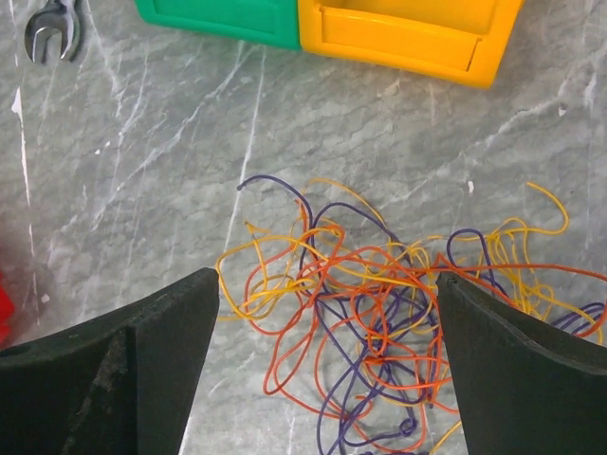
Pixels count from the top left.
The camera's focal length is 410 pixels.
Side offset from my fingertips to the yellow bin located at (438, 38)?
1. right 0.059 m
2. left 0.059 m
1
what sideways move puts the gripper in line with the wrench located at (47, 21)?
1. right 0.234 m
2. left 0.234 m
2
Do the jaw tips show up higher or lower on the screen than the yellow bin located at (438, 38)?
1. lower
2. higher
1
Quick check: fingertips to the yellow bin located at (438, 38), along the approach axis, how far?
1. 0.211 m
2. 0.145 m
2
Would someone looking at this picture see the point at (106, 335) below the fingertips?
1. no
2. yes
2
